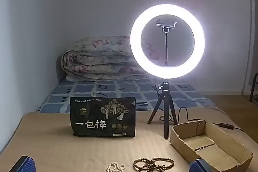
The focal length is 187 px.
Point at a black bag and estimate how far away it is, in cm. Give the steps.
Location: (103, 118)
Edges: (70, 116), (136, 117)
Size in pixels = √((136 − 70)² + (117 − 116)²) = 66 px
Physical size ≈ 23.5 cm
Depth = focal length × physical size ÷ size in pixels = 187 × 23.5 ÷ 66 = 66.6 cm
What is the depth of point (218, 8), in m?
1.610
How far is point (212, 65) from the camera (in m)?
1.886
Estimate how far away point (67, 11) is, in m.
1.623
